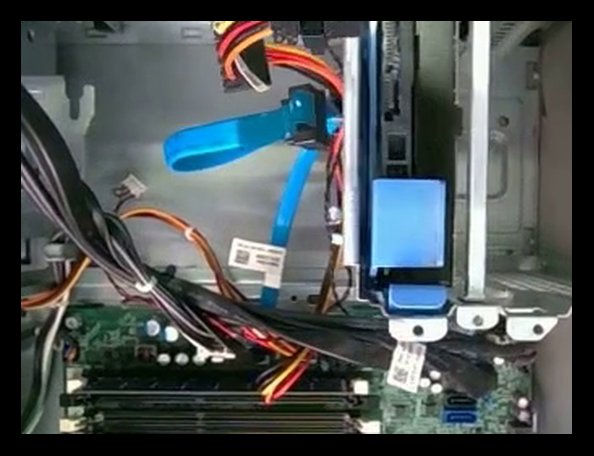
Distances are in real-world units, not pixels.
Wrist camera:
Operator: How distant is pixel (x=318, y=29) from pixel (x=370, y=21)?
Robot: 1.7 in
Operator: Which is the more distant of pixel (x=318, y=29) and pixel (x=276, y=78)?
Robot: Pixel (x=276, y=78)
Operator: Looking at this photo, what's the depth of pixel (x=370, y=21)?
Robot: 7.7 in
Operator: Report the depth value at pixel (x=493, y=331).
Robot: 12.3 in
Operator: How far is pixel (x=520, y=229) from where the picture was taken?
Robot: 13.2 in
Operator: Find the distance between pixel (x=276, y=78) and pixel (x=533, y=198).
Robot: 5.9 in
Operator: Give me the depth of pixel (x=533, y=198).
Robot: 13.1 in
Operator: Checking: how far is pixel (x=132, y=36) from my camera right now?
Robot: 13.9 in
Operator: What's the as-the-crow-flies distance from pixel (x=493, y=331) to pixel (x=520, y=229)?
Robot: 2.3 in
